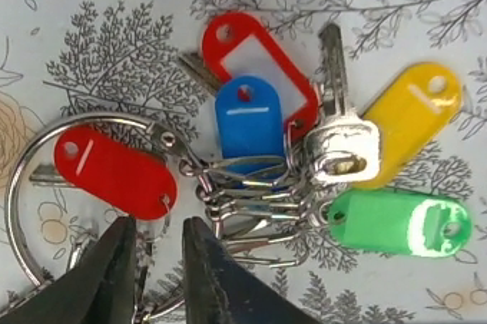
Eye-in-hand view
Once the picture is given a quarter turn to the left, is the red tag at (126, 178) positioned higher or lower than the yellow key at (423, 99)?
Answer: Lower
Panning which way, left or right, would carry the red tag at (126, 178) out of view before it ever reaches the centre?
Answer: Right
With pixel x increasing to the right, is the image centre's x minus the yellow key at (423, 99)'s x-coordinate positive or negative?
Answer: Negative
